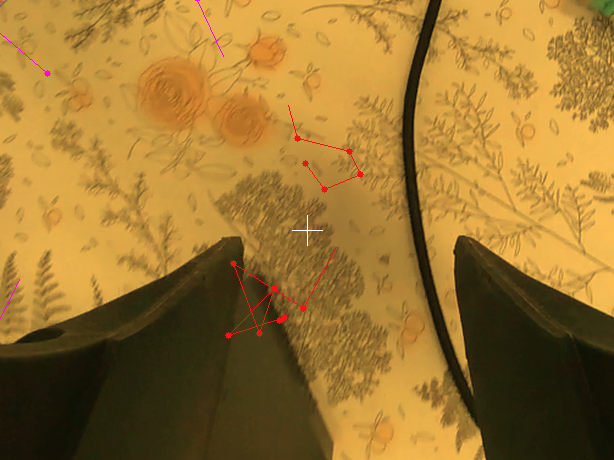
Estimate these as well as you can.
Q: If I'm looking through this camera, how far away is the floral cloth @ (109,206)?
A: 10.2 in
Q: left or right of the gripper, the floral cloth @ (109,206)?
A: left
